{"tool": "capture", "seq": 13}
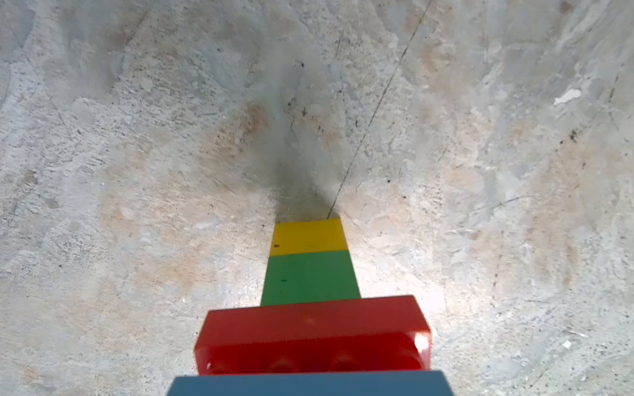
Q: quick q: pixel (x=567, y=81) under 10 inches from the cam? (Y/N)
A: Y
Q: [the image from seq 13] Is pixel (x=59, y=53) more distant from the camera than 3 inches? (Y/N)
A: Y
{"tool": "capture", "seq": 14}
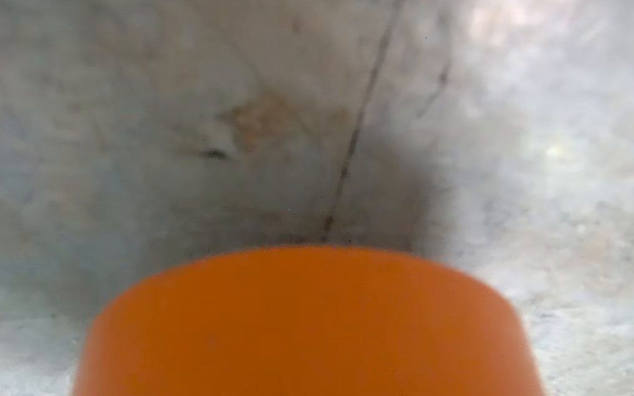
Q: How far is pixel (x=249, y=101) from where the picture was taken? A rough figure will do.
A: 2 inches
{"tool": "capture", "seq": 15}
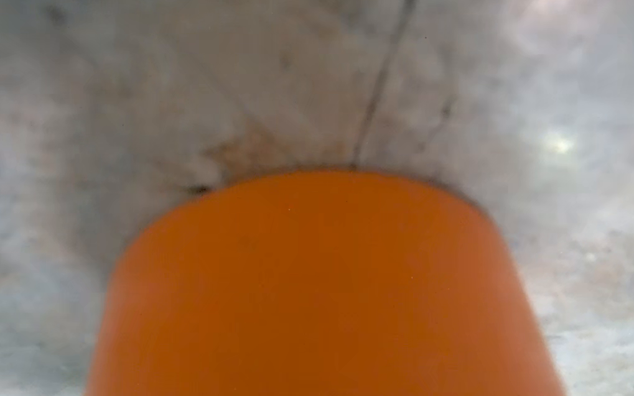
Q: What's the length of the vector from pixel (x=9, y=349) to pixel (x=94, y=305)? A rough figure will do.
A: 1 inch
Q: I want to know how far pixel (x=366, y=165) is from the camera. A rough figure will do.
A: 2 inches
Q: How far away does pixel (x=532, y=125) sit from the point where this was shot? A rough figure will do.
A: 2 inches
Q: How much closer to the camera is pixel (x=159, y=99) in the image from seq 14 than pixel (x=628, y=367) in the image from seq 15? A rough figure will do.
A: 2 inches
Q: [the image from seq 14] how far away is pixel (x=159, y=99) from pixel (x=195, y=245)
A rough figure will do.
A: 1 inch
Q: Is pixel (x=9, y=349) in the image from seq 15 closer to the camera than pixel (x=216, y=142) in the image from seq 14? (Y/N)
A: N
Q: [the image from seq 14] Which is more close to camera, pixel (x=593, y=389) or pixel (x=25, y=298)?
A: pixel (x=25, y=298)
